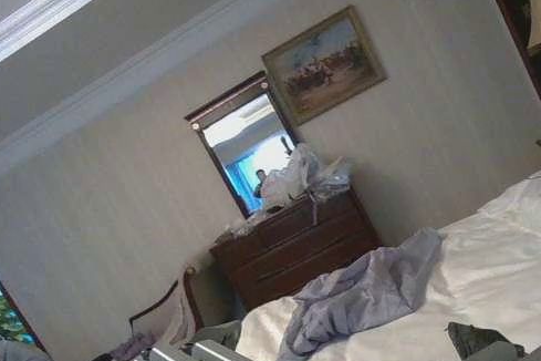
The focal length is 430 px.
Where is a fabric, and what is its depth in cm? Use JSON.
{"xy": [356, 298], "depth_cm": 113.6}
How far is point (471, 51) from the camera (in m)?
3.339
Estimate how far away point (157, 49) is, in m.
3.487
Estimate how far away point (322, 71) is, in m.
3.446
